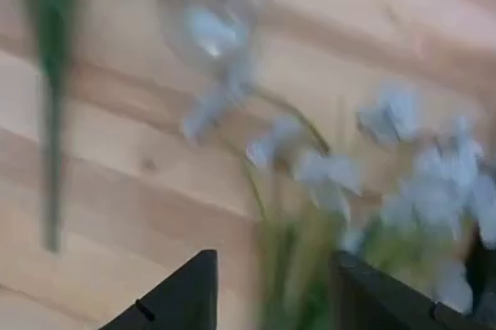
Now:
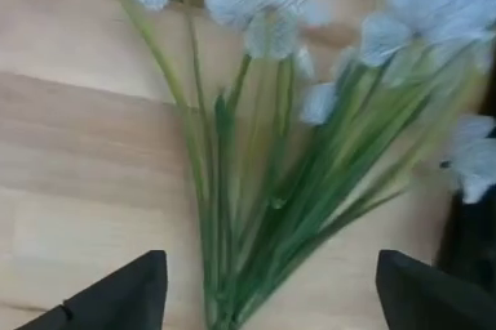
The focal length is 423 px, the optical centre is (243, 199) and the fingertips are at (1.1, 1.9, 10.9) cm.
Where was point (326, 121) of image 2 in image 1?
[357, 251]
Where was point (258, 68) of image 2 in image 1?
[317, 212]
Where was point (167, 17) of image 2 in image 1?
[267, 174]
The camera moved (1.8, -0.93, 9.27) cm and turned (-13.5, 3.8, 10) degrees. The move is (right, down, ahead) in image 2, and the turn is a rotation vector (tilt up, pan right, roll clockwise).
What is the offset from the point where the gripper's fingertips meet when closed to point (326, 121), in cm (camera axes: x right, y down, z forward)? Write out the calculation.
Same point in image 1: (357, 251)
Lens distortion: small
With the camera's turn undone = (357, 251) rotated by (13.5, -3.8, -10) degrees = (326, 133)
Shift in y = 133 - 121 = 12 px
Pixels from centre = 133 - 199 = -66 px
Depth = (focal length * move down - pixels from centre * move ahead) / shift = (423 * (-0.93) - (-66) * 9.27) / 12 = (-393.39 - (-611.82)) / 12 = 218.43 / 12 = 18.2 cm
Right of the camera = (x - centre x) * depth / focal length = (326 - 243) * 18.2 / 423 = 3.6 cm
Down from the camera = (y - centre y) * depth / focal length = (121 - 199) * 18.2 / 423 = -3.4 cm
From the fingertips = (right, down, depth) - fingertips = (3.6, -3.4, 18.2) - (1.1, 1.9, 10.9) = (2.5, -5.3, 7.3) cm
Between the fingers? no
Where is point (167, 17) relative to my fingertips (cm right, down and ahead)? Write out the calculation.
Same point in image 1: (267, 174)
Lens distortion: small
With the camera's turn undone = (267, 174) rotated by (13.5, -3.8, -10) degrees = (225, 70)
Shift in x = 225 - 167 = 58 px
Pixels from centre = 225 - 243 = -18 px
Depth = (focal length * move right - pixels from centre * move ahead) / shift = (423 * 1.8 - (-18) * 9.27) / 58 = (761.4 - (-166.86)) / 58 = 928.26 / 58 = 16.0 cm
Right of the camera = (x - centre x) * depth / focal length = (167 - 243) * 16.0 / 423 = -2.9 cm
Down from the camera = (y - centre y) * depth / focal length = (17 - 199) * 16.0 / 423 = -6.9 cm
From the fingertips = (right, down, depth) - fingertips = (-2.9, -6.9, 16.0) - (1.1, 1.9, 10.9) = (-4.0, -8.8, 5.1) cm
Between the fingers? no
